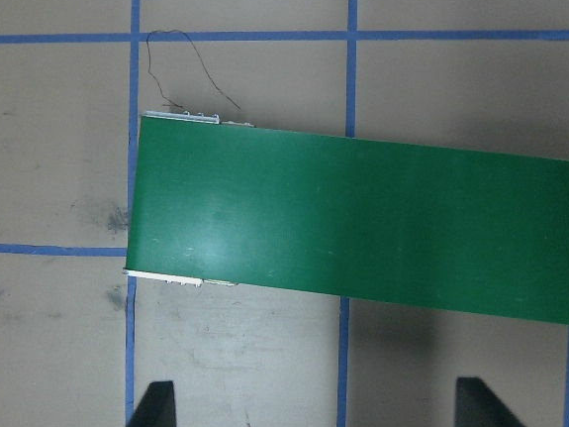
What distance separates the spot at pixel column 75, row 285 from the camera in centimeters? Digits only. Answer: 52.3
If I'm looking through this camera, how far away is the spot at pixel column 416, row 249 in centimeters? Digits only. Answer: 43.4
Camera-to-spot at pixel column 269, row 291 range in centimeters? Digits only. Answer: 50.9
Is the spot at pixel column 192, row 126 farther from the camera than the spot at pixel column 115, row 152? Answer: No
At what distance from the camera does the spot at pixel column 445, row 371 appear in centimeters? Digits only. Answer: 49.6
